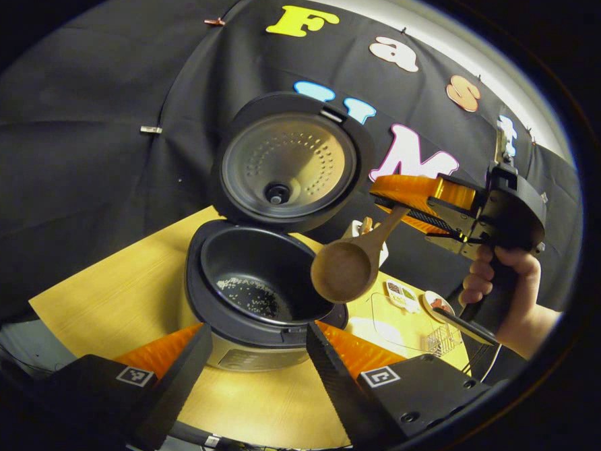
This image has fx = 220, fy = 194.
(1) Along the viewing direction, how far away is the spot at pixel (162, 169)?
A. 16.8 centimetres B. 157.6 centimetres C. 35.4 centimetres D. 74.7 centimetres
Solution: D
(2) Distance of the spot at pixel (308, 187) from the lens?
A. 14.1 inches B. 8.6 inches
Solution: A
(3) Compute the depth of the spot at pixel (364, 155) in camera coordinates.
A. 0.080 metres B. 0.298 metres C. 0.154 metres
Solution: B
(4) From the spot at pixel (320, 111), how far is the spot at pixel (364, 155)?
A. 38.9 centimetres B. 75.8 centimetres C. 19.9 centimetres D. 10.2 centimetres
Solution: D
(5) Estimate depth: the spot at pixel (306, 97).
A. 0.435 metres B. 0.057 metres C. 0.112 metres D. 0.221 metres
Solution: D
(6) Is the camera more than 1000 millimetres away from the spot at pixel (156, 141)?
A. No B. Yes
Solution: A
